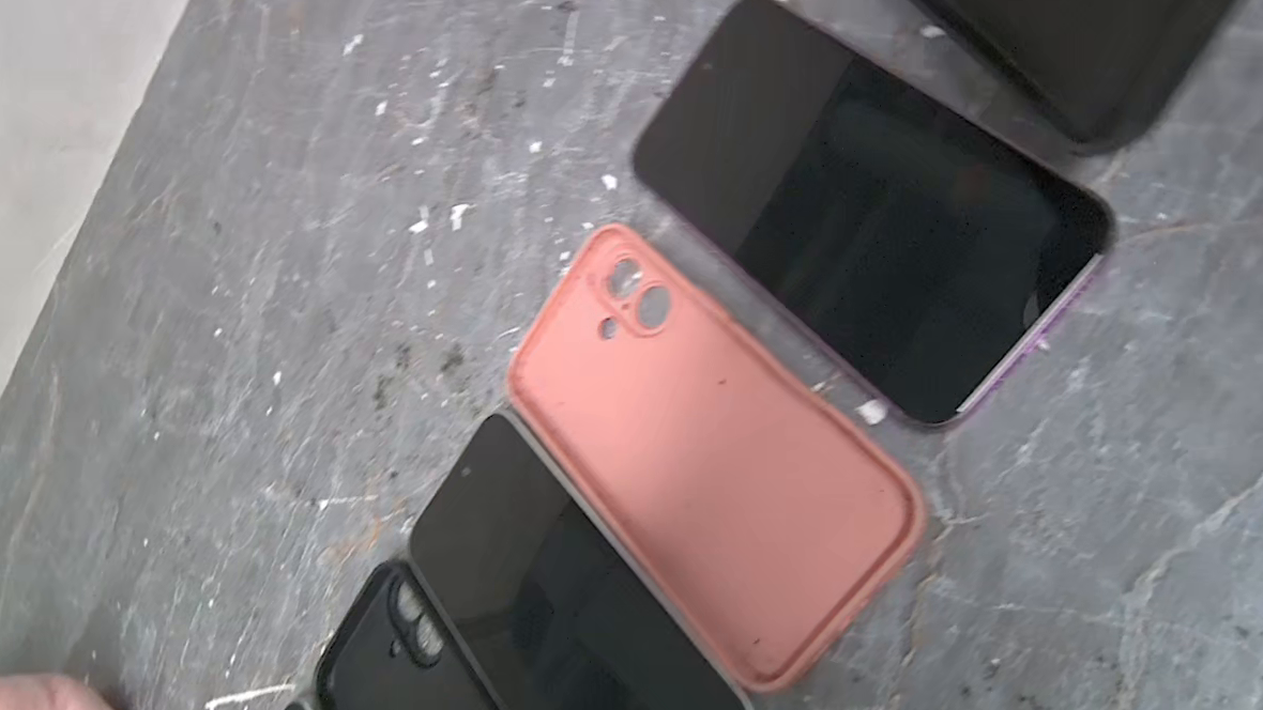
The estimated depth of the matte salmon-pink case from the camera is 22.1 centimetres.
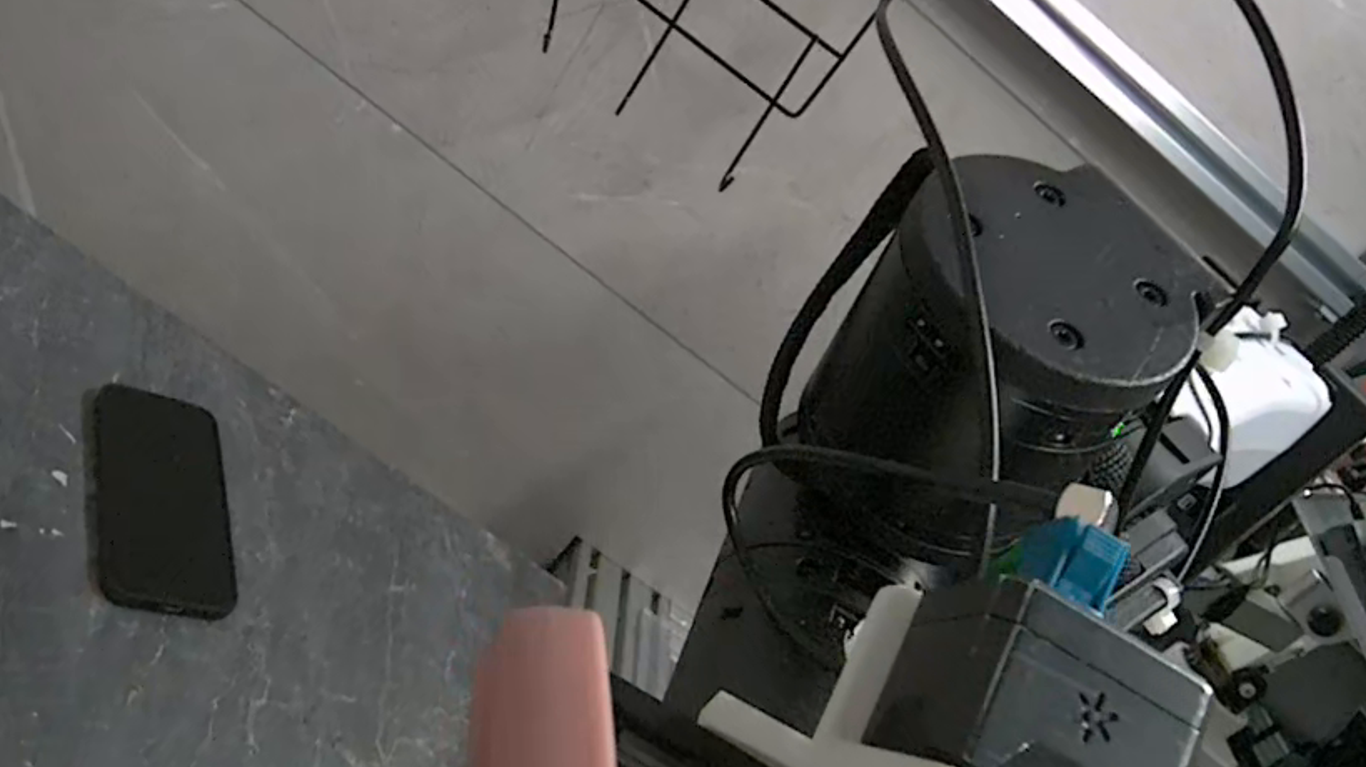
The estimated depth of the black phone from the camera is 62.6 centimetres.
